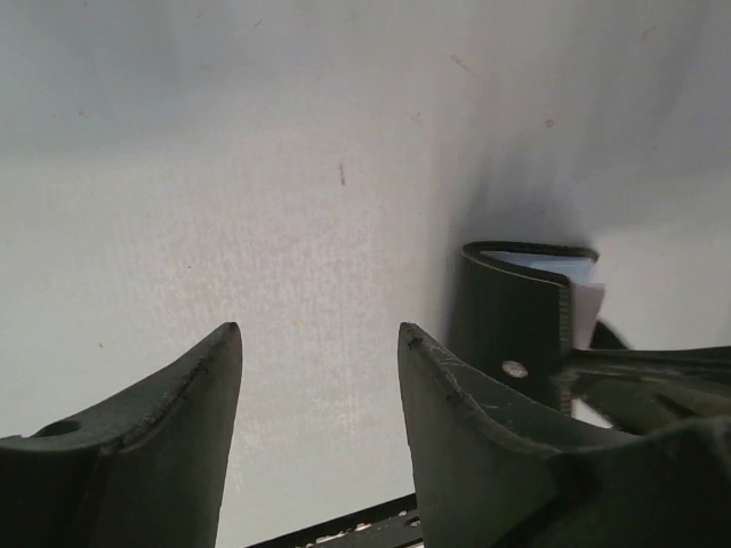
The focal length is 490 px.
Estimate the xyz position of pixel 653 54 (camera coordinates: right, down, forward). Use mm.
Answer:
(136, -104, 243)

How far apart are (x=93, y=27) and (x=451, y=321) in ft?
0.676

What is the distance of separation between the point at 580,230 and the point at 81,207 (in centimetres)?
24.9

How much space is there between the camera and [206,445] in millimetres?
99

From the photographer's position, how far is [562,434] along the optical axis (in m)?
0.069

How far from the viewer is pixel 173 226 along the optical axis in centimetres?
19.1

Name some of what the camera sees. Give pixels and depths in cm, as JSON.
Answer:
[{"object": "card holder", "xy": [511, 313], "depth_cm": 22.2}]

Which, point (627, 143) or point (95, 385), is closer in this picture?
point (95, 385)

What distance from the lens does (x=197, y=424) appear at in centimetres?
9.3

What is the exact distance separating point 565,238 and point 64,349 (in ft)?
0.845

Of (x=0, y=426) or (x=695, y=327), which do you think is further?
(x=695, y=327)

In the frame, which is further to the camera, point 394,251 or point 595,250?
point 595,250

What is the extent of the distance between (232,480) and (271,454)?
26 millimetres

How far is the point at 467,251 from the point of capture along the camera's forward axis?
24.3 centimetres

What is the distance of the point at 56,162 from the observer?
164 millimetres

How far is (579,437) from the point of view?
0.219ft

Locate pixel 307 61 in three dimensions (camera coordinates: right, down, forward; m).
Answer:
(-0.022, -0.080, 0.182)

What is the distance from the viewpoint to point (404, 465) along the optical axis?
326mm
